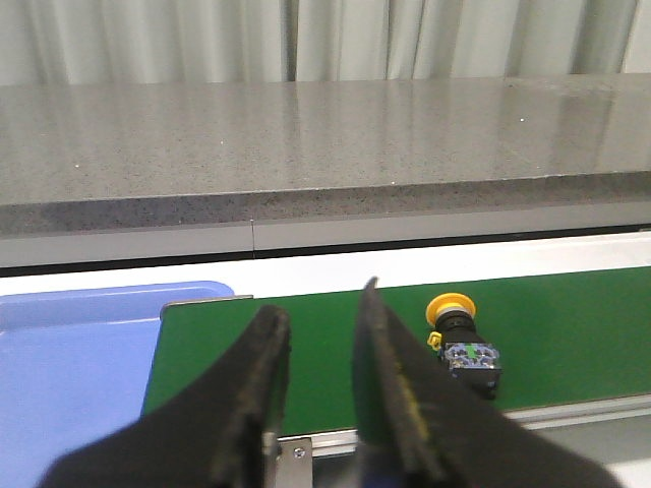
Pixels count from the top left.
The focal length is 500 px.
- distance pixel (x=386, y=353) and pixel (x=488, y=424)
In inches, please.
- 0.9 in.
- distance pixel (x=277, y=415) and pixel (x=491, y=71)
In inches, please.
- 46.8 in.
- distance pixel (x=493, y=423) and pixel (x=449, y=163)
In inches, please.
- 24.8 in.
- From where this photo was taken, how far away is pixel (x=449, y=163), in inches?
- 26.4 in.
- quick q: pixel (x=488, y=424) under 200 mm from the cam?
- Yep.
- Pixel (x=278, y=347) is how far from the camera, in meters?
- 0.089 m.
